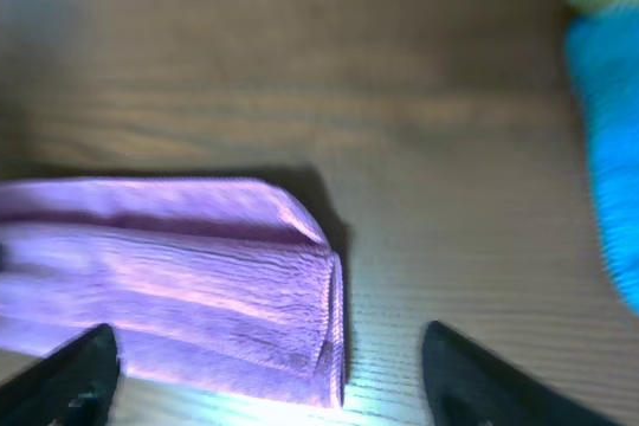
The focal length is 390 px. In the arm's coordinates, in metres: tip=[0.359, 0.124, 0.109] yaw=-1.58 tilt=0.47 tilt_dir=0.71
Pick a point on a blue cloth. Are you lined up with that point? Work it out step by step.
Blue cloth: pixel (607, 36)
Where the gripper would land: (336, 259)
Gap right in the picture ≈ 0.112 m
Gap up in the picture ≈ 0.104 m
Picture right, in the arm's axes = (cos(yaw), sin(yaw)) = (cos(-1.58), sin(-1.58)) = (-0.009, -1.000)
Picture up, in the arm's axes = (-sin(yaw), cos(yaw)) = (1.000, -0.009)
Move = gap right × picture right + gap up × picture up = 0.112 × (-0.009, -1.000) + 0.104 × (1.000, -0.009) = (0.103, -0.113) m
Goal = tip + move = (0.359, 0.124) + (0.103, -0.113) = (0.462, 0.011) m
Distance to move = √(0.103² + (-0.113)²) = 0.153 m
Lined up (within 0.02 m)? 0.153 ≥ 0.02, so no
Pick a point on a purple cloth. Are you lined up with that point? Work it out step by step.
Purple cloth: pixel (192, 260)
Where the gripper would land: (336, 259)
Gap right in the picture ≈ -0.086 m
Gap up in the picture ≈ -0.006 m
Picture right, in the arm's axes = (cos(yaw), sin(yaw)) = (cos(-1.58), sin(-1.58)) = (-0.009, -1.000)
Picture up, in the arm's axes = (-sin(yaw), cos(yaw)) = (1.000, -0.009)
Move = gap right × picture right + gap up × picture up = -0.086 × (-0.009, -1.000) + (-0.006) × (1.000, -0.009) = (-0.005, 0.086) m
Goal = tip + move = (0.359, 0.124) + (-0.005, 0.086) = (0.354, 0.210) m
Distance to move = √((-0.005)² + 0.086²) = 0.086 m
Lined up (within 0.02 m)? 0.086 ≥ 0.02, so no
